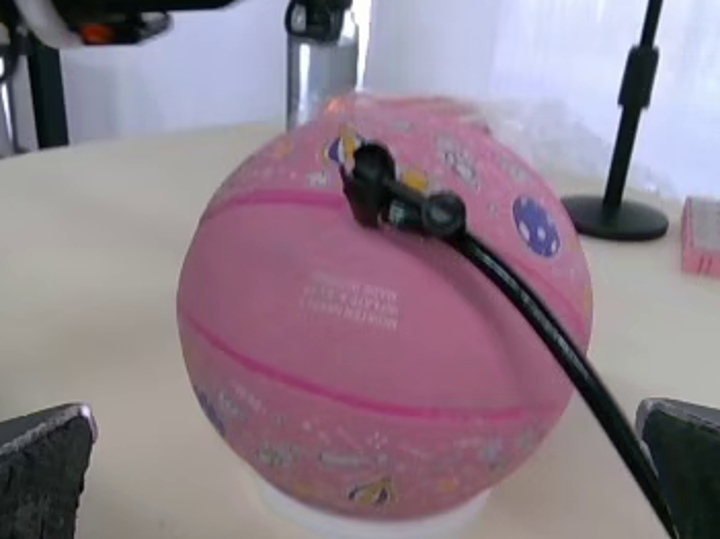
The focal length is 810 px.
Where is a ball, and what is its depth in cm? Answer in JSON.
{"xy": [360, 363], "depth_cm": 27.1}
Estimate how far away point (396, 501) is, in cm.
30.9
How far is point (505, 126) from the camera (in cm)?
74.2
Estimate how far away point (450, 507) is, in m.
0.320
